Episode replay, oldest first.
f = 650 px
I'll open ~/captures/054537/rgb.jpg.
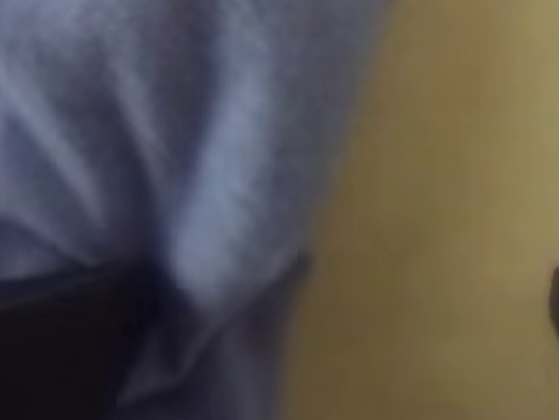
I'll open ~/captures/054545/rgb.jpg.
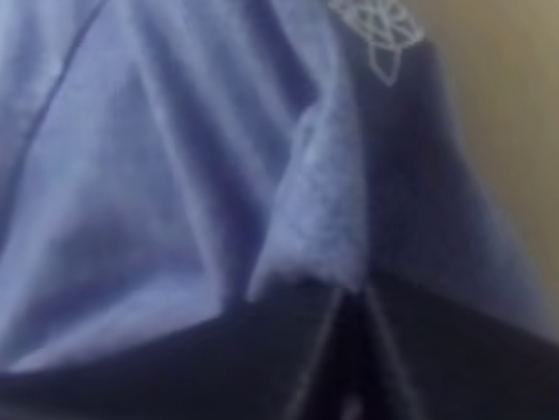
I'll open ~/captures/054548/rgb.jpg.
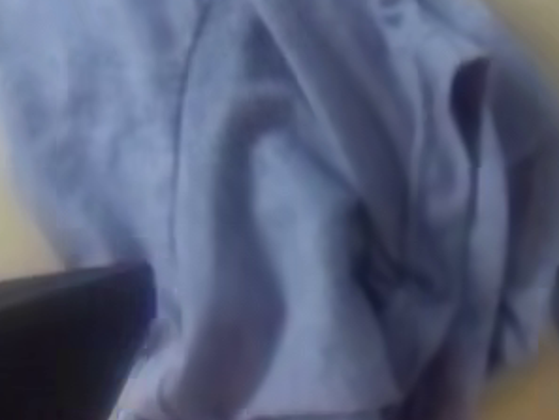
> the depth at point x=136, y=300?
4.2 inches
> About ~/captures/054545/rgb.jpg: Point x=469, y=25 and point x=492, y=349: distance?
5.8 inches
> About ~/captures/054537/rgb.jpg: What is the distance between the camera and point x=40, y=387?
3.0 inches
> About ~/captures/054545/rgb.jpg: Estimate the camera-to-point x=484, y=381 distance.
2.1 inches
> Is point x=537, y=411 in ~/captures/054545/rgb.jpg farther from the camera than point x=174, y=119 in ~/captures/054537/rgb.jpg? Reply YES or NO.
NO
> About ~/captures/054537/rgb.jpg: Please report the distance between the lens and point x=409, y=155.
5.2 inches
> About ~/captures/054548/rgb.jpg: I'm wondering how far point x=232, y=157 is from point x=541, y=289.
4.1 inches
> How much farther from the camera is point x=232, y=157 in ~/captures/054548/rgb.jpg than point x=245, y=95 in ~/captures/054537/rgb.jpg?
3.6 inches
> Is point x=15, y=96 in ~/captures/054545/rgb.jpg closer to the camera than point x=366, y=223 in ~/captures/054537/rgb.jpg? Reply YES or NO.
NO
